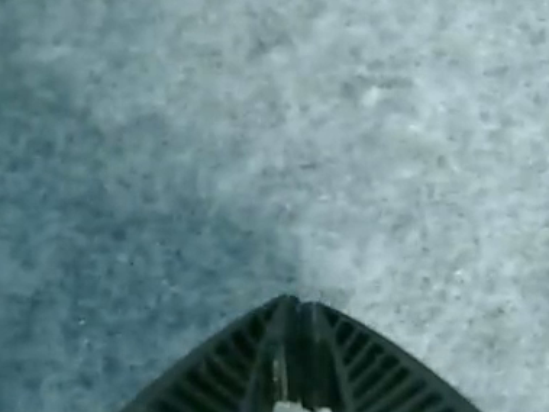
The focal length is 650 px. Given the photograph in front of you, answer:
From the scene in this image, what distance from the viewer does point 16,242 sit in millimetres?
140

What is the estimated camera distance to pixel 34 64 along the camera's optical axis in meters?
0.141

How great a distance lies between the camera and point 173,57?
13.9 centimetres

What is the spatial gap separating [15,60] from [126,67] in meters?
0.022

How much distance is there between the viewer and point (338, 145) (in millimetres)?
136

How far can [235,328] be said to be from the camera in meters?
0.113

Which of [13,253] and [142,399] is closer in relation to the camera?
[142,399]

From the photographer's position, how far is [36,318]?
0.456 ft

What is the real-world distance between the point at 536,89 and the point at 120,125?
0.288 ft

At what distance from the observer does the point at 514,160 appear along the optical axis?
13.4cm

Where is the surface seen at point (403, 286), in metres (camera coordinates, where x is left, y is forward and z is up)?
(-0.027, 0.135, -0.017)

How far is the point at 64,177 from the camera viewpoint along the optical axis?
14.0 centimetres

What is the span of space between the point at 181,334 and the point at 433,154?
0.064 metres

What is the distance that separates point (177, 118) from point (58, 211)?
0.099 ft

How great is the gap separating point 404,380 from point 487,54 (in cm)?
7.3

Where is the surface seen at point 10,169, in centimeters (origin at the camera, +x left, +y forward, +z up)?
(5.3, 14.0, 0.8)

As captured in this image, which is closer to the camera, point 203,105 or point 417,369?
point 417,369

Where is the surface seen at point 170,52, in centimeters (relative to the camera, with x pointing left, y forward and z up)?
(2.1, 13.9, 3.2)

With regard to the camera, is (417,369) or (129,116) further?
(129,116)

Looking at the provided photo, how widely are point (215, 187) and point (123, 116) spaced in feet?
0.077

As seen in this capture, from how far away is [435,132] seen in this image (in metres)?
0.135
